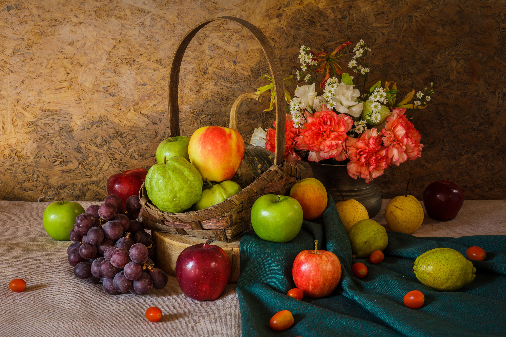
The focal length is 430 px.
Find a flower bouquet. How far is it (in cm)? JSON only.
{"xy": [348, 117], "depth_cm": 70.5}
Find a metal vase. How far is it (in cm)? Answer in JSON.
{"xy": [347, 186], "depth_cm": 77.6}
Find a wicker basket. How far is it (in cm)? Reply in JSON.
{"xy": [240, 203], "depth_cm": 59.3}
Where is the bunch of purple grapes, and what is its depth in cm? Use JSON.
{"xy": [114, 249], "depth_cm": 56.4}
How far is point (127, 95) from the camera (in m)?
0.921
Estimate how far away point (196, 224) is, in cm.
59.2
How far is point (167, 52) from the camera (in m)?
0.908
